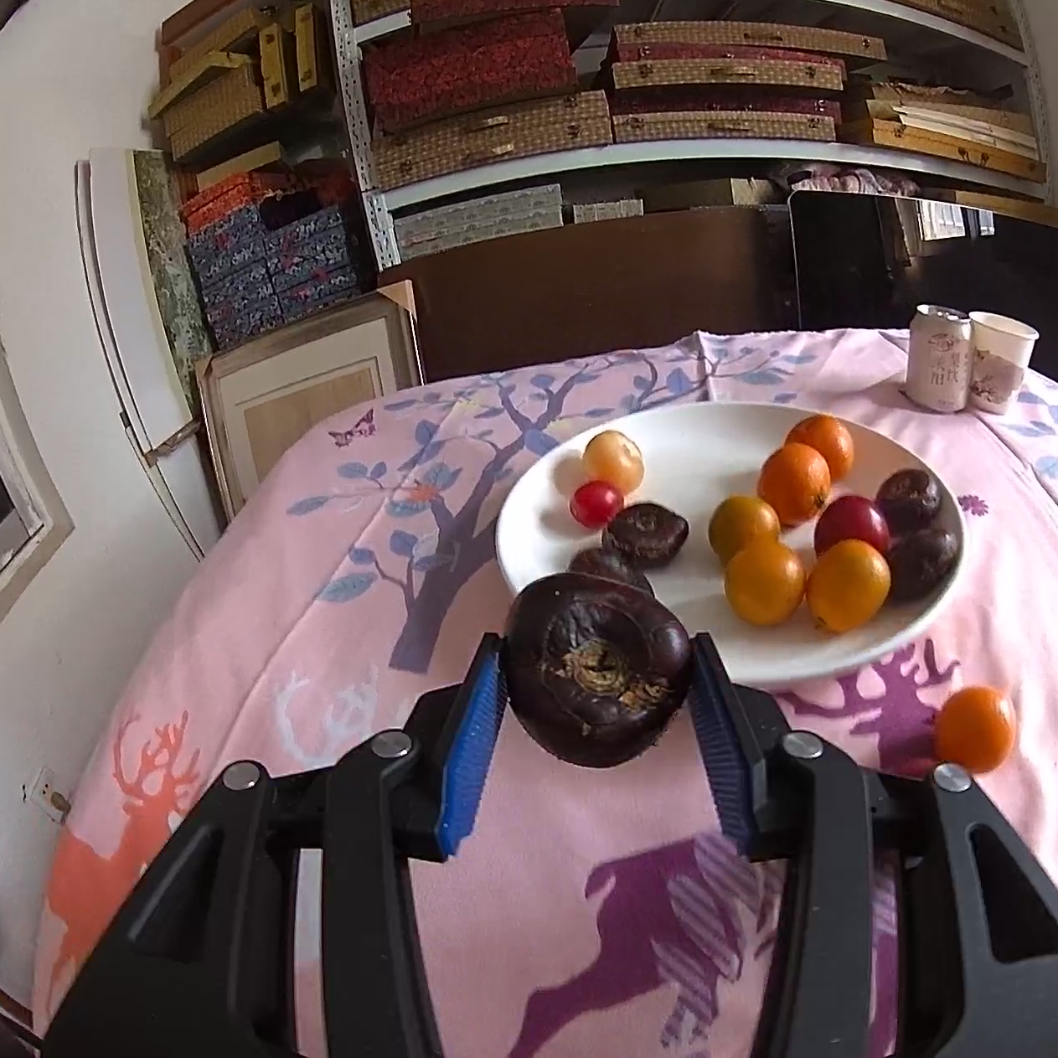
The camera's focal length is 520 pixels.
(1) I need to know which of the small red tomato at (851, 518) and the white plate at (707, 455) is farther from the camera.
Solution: the white plate
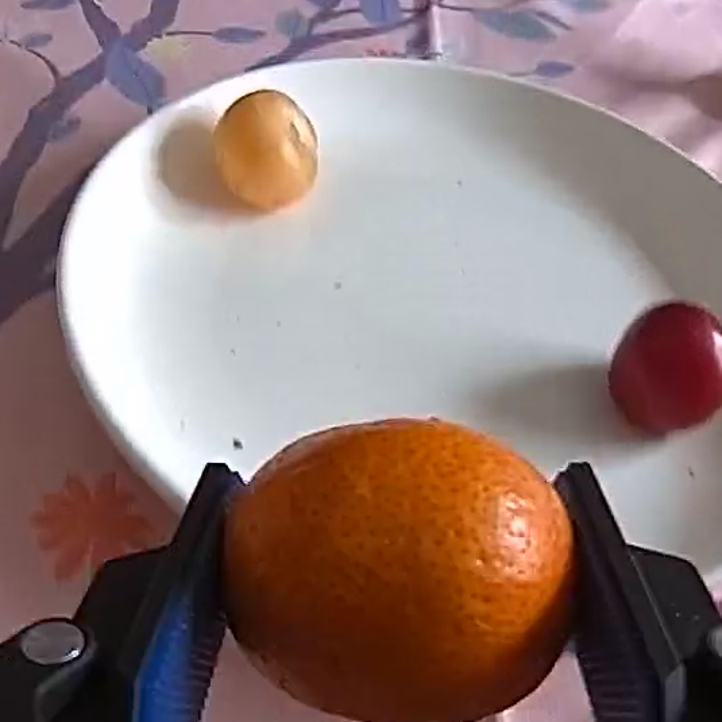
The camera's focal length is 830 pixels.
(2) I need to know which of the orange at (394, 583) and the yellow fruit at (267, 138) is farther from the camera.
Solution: the yellow fruit
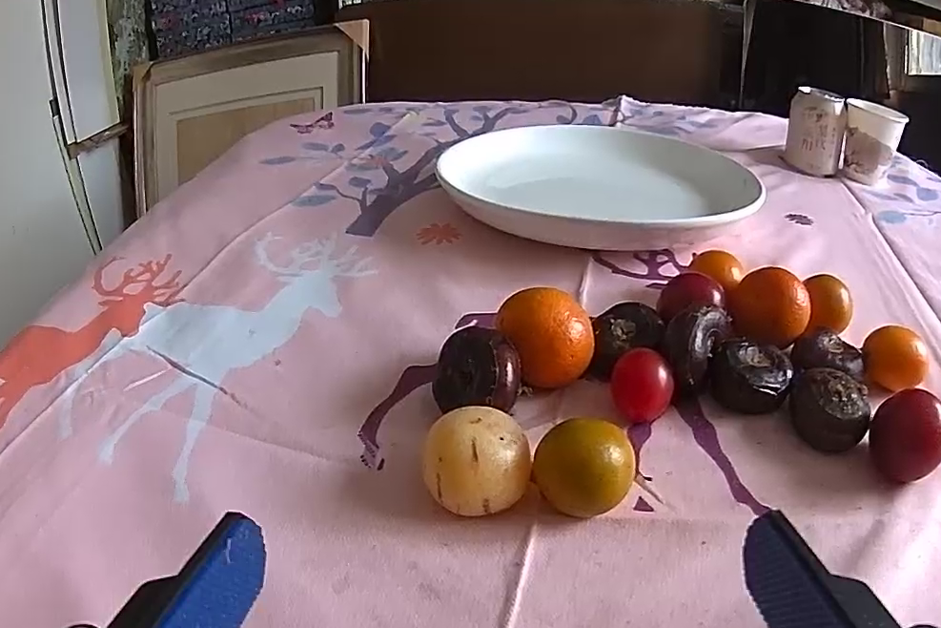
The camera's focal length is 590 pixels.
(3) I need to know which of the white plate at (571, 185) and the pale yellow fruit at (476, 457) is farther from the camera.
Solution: the white plate
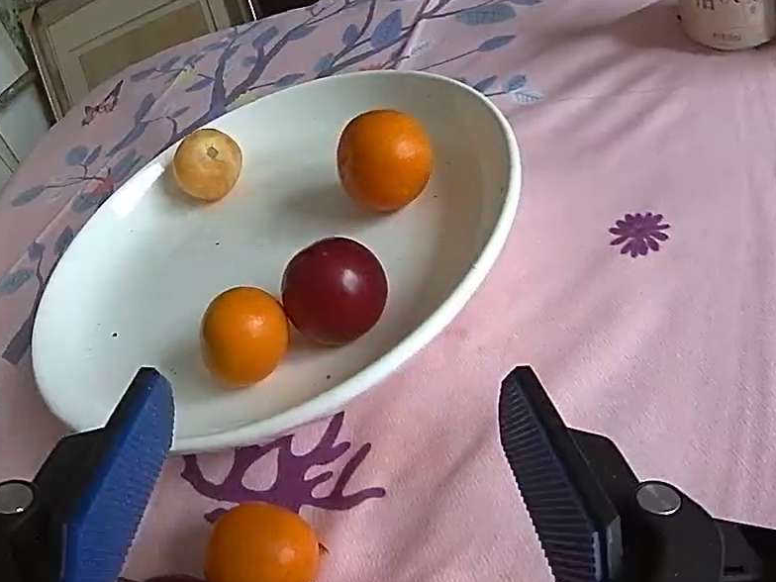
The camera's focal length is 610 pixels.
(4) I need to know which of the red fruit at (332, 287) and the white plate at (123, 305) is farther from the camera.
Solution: the white plate
